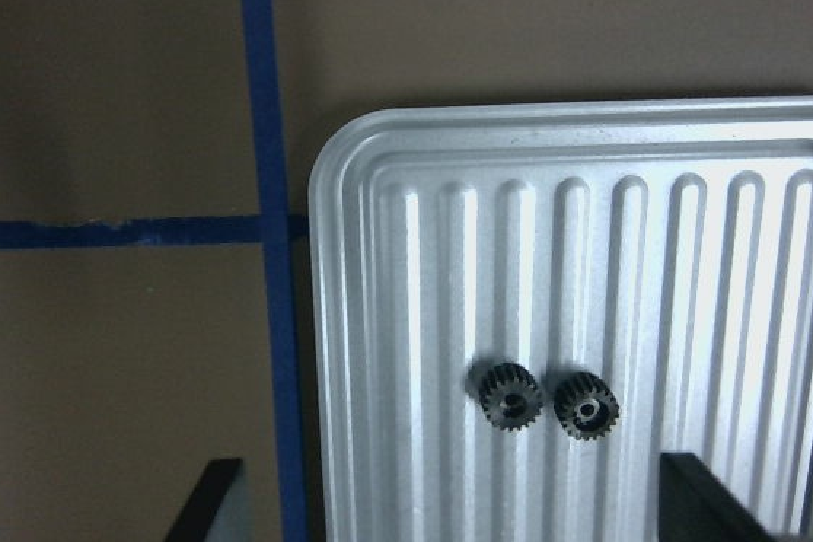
I need to line up with the small black bearing gear seen at (509, 391). How far sideways?
[A] right 2.8 cm [B] left 2.8 cm

[A] right 2.8 cm

so is the ribbed metal tray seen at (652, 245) left of the tool tip or what
[A] Yes [B] No

[B] No

Please tell me the depth of the small black bearing gear seen at (509, 391) as seen from the camera.
[A] 24.5 cm [B] 9.0 cm [C] 5.4 cm [D] 14.8 cm

[A] 24.5 cm

